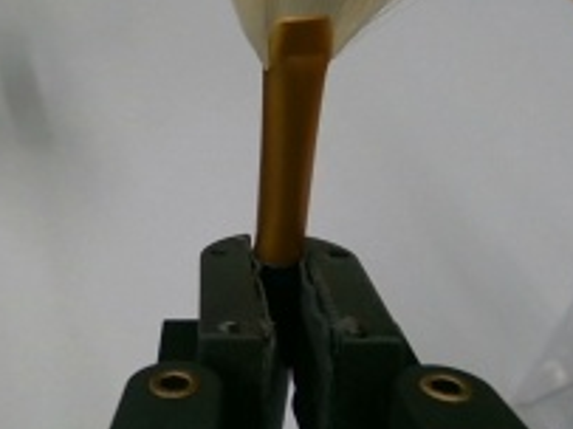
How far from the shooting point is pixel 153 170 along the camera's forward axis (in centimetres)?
34.6

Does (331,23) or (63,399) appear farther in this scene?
(63,399)

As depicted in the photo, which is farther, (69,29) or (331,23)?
(69,29)

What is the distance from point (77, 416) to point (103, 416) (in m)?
0.012

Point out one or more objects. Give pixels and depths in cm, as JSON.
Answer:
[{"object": "gold ferrule", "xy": [289, 142], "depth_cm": 8.8}]

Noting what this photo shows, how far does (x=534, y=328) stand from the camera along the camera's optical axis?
0.276 metres

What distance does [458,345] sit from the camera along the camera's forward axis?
0.895ft

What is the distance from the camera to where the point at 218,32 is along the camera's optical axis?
0.417 meters

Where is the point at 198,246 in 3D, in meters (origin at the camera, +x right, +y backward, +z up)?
(-0.045, -0.311, -0.017)

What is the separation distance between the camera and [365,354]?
76 millimetres

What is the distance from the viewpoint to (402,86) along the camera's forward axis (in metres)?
0.373

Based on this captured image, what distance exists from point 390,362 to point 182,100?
326mm

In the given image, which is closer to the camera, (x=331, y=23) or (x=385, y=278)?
(x=331, y=23)

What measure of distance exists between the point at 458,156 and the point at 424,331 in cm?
10.6

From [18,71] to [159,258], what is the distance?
0.198m

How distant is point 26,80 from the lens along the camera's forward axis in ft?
1.320

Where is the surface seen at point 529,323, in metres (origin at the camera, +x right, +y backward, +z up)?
(0.104, -0.278, -0.047)

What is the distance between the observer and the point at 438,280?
11.51 inches
